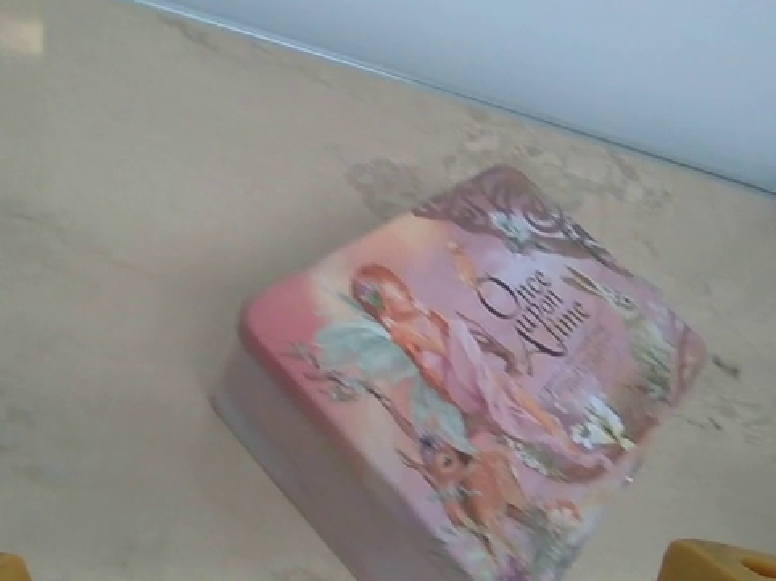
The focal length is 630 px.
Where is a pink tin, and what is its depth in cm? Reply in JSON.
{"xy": [453, 388], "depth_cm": 29.6}
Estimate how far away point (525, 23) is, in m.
0.64
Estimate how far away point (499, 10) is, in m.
0.63
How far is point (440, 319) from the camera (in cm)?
31.8
